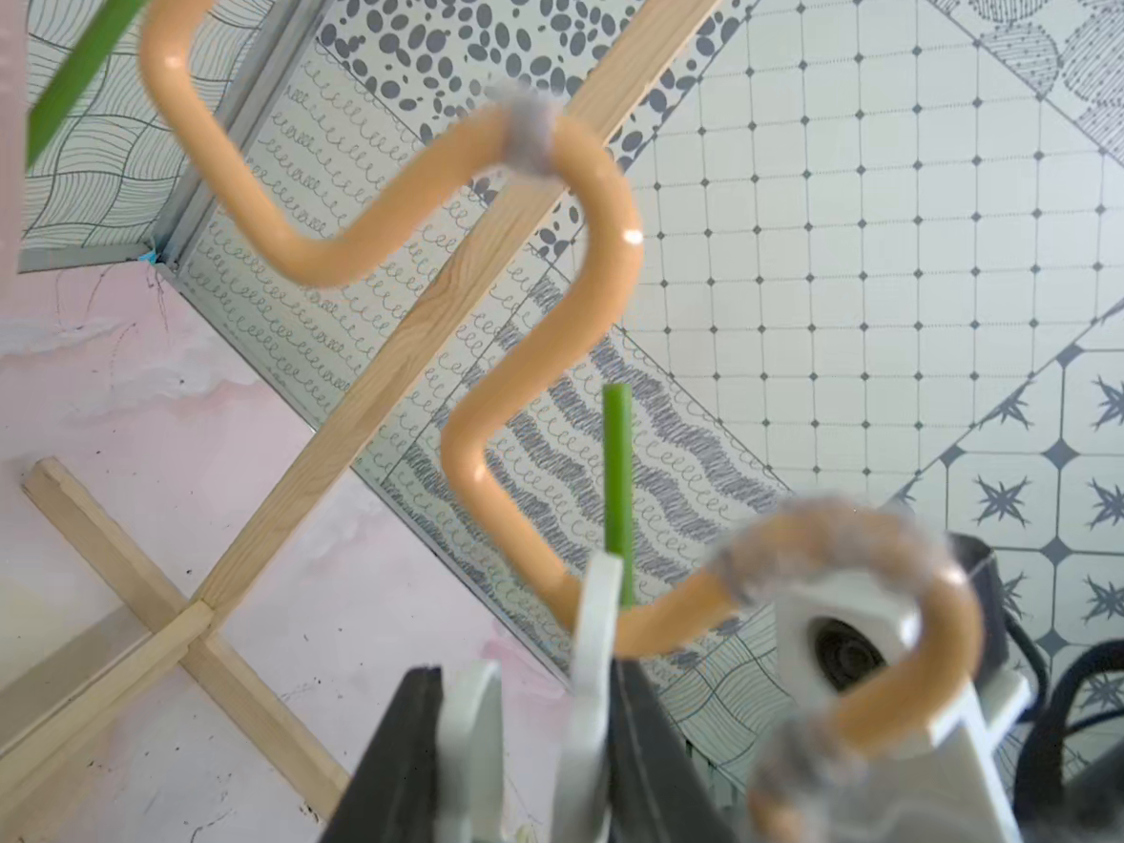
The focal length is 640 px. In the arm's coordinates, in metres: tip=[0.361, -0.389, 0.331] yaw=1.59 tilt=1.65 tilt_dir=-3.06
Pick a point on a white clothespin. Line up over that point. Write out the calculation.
White clothespin: pixel (592, 632)
Going straight down, the gripper lands at: (520, 701)
Offset right in the image ≈ -0.002 m
Offset up in the image ≈ -0.004 m
Image right, in the arm's axes = (cos(yaw), sin(yaw)) = (cos(1.59), sin(1.59)) = (-0.019, 1.000)
Image up, in the arm's axes = (-sin(yaw), cos(yaw)) = (-1.000, -0.019)
Move = offset right · image right + offset up · image up = -0.002 · (-0.019, 1.000) + (-0.004) · (-1.000, -0.019) = (0.004, -0.002) m
New position = tip + move = (0.361, -0.389) + (0.004, -0.002) = (0.365, -0.391) m
Length of the move = √(0.004² + (-0.002)²) = 0.004 m
Lined up to begin with (within 0.02 m)? 0.004 < 0.02, so yes
